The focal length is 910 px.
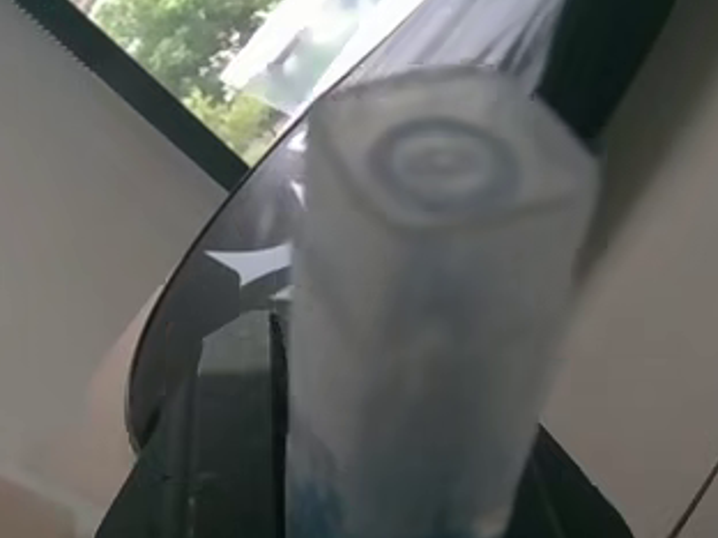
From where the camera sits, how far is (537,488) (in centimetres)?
7.1

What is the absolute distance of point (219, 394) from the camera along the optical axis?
0.237ft

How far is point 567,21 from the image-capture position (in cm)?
29.9

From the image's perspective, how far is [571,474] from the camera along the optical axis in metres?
0.07

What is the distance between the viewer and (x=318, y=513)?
0.06m
